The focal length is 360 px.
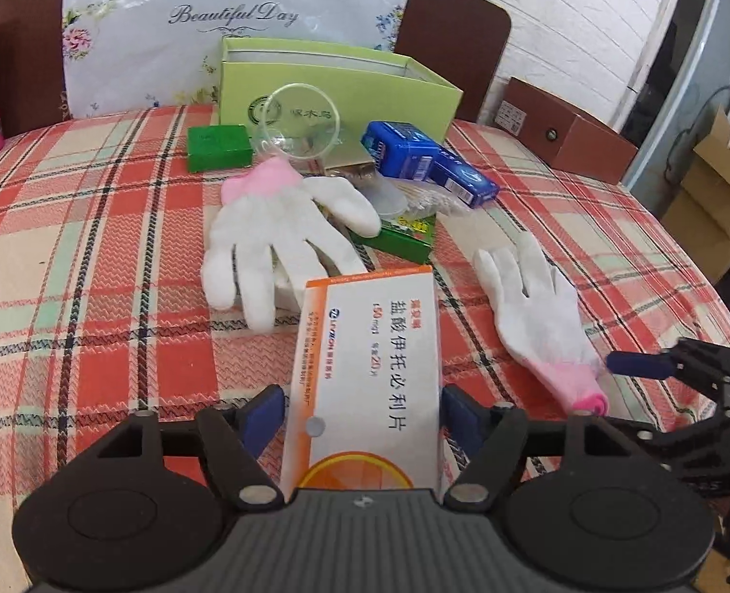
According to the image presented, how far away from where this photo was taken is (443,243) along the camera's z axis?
297mm

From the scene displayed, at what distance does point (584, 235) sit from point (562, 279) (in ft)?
0.712

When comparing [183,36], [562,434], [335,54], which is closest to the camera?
[562,434]

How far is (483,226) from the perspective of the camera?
1.108 feet

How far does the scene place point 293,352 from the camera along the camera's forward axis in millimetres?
191

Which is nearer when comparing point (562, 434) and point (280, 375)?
point (562, 434)

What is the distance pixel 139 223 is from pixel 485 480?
273mm

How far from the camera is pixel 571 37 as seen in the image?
0.507 metres

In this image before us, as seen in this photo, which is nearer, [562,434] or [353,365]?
[562,434]

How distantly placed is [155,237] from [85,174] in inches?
5.46

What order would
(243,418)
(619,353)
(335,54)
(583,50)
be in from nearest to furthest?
1. (243,418)
2. (619,353)
3. (335,54)
4. (583,50)

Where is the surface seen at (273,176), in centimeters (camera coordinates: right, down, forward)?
(-6.9, -9.2, 25.7)

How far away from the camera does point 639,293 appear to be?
13.81 inches

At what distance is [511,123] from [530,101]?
6.4 cm

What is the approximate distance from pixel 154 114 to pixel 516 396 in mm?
485

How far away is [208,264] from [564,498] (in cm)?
18.6

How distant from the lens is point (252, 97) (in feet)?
1.003

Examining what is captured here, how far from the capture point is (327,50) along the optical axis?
16.25 inches

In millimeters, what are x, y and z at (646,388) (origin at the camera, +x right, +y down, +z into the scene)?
(254, 81, 241)

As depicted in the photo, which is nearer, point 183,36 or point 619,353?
point 619,353

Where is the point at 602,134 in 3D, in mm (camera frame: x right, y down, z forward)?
(428, -295, 492)

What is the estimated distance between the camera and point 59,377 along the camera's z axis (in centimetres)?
13.7

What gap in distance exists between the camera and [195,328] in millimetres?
185
